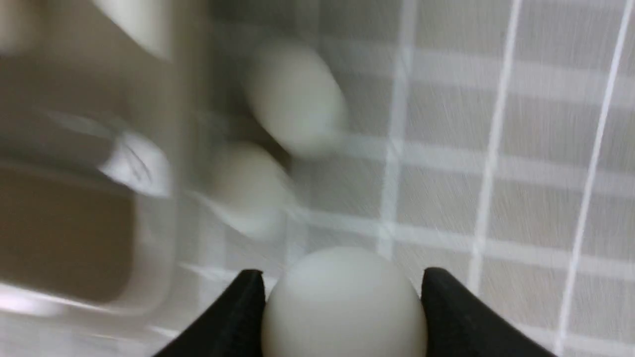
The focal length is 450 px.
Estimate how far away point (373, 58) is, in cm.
22.4
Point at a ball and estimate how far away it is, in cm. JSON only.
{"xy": [345, 309], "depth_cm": 9.4}
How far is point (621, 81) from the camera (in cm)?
21.3
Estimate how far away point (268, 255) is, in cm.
25.7
